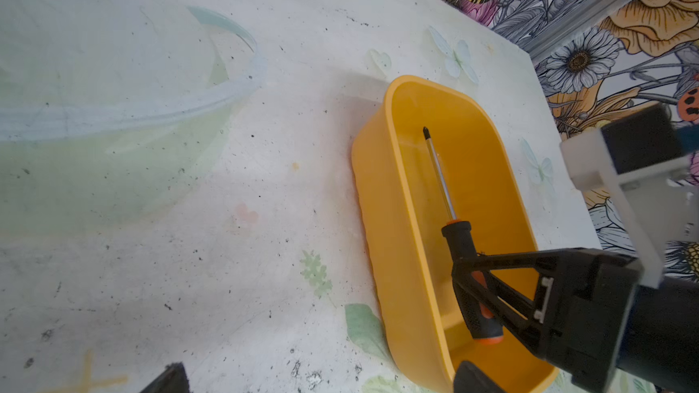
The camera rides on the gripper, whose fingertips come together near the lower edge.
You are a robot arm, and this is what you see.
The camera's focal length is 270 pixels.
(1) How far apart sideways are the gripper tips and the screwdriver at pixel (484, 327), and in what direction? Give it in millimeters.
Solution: 129 mm to the right
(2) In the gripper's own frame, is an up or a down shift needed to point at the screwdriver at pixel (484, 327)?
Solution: down
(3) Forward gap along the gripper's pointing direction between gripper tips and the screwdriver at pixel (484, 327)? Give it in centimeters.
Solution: around 10.1 cm
